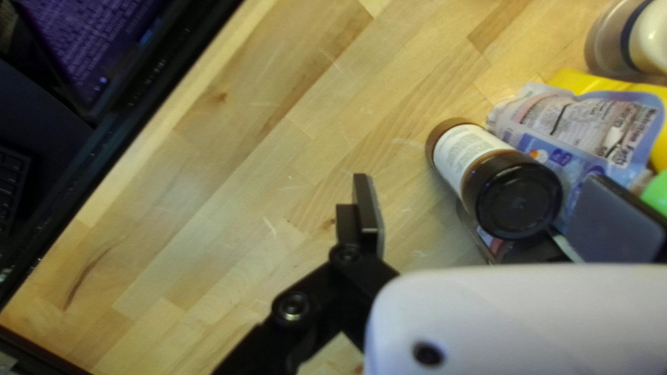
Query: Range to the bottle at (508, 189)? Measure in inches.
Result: 7.2 inches
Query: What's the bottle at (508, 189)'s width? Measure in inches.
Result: 1.7 inches
